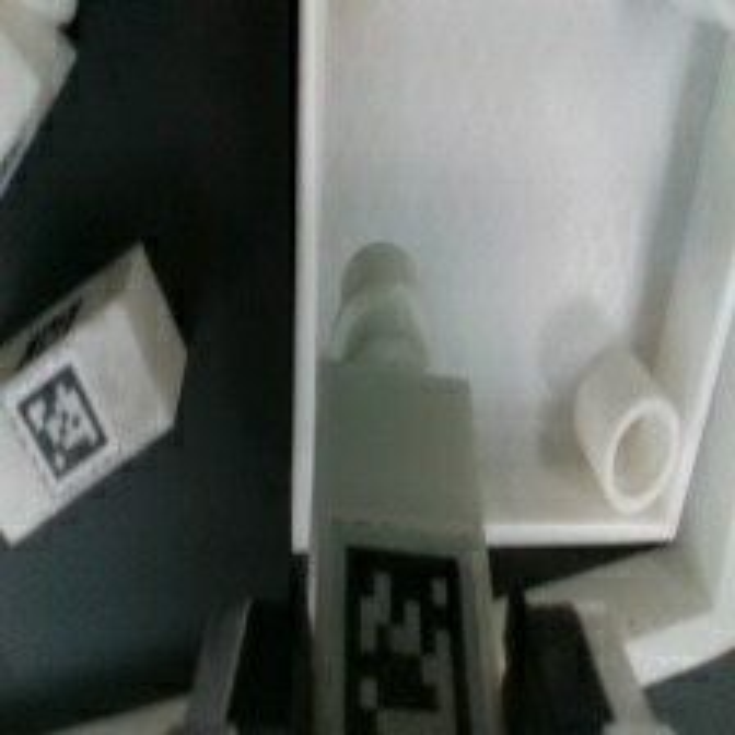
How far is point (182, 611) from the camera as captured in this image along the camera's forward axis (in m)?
0.23

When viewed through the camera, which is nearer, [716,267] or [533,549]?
[716,267]

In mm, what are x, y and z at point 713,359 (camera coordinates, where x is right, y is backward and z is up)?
(132, -201, 0)

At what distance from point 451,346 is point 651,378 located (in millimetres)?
81

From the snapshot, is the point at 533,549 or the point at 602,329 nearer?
the point at 602,329

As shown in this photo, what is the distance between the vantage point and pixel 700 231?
0.21 meters

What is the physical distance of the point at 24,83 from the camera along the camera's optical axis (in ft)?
0.46

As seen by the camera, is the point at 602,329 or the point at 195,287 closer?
the point at 195,287

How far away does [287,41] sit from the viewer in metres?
0.18

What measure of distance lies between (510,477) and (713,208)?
9.8cm

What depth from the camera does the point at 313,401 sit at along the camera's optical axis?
177 mm

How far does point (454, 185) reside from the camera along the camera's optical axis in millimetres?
195

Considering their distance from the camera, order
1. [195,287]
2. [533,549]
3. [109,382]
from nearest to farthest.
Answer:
[109,382] < [195,287] < [533,549]

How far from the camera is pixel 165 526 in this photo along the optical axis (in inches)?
8.67

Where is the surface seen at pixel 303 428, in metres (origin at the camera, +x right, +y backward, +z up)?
(-0.024, -0.179, -0.013)

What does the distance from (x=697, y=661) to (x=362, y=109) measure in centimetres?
22.1

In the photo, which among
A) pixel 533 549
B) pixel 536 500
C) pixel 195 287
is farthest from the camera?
pixel 533 549

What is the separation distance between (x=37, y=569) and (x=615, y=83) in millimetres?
255

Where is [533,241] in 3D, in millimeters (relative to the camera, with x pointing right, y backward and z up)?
(64, -206, 27)

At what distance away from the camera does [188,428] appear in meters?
0.21

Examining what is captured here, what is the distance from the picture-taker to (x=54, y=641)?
227 millimetres

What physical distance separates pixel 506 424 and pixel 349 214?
0.09 metres
